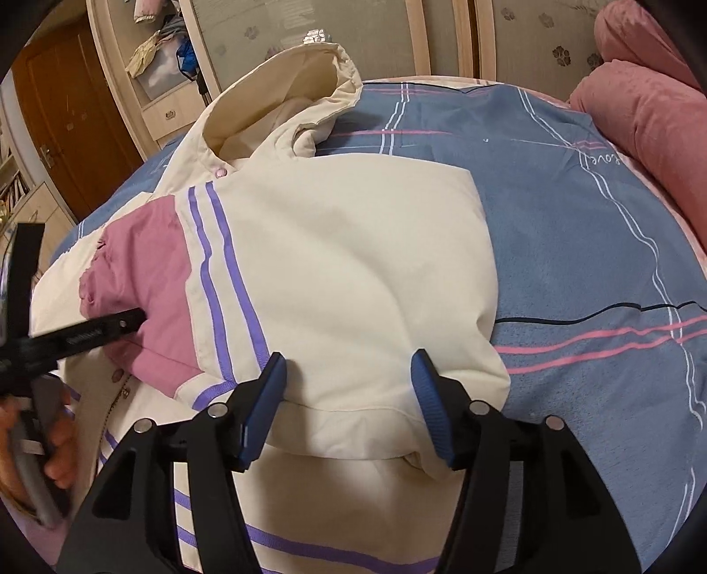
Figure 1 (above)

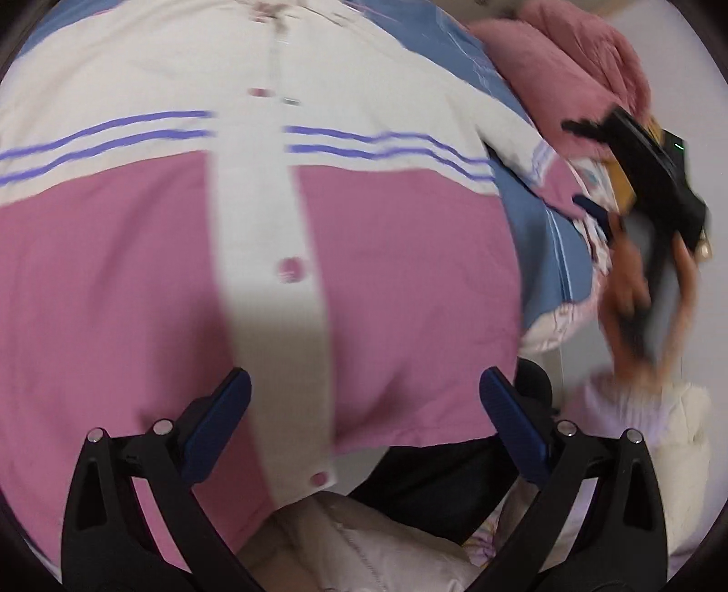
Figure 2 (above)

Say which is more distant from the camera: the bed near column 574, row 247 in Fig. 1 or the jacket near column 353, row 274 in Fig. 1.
The bed.
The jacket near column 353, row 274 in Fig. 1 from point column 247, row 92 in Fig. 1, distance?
0.324 m.
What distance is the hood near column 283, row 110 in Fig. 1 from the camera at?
0.334 m.
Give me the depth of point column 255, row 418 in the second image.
0.139 m.
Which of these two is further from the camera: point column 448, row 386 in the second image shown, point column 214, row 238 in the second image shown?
Point column 448, row 386 in the second image shown.
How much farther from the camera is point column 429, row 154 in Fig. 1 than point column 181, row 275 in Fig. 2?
0.174 m.
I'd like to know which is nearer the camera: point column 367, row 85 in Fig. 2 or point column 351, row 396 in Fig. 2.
Point column 351, row 396 in Fig. 2.
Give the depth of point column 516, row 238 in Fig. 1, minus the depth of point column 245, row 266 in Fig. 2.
0.047 m.
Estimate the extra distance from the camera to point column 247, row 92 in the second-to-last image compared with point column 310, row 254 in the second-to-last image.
0.127 m.
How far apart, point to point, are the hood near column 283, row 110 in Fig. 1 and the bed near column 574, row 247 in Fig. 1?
0.406 m.
